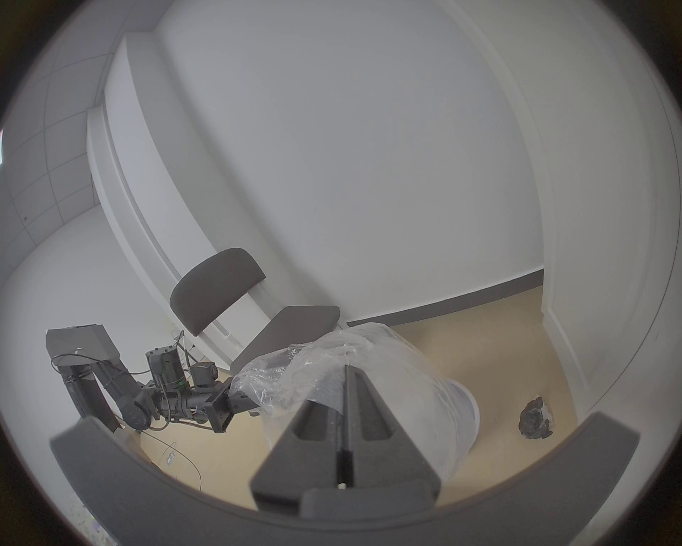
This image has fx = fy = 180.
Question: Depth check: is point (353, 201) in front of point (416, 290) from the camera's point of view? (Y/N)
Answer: Y

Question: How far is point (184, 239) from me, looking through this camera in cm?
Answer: 73.7

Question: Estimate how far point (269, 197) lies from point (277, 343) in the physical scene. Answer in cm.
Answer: 64.0

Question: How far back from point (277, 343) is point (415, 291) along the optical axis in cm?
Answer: 25.5

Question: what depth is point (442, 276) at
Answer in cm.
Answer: 73.1

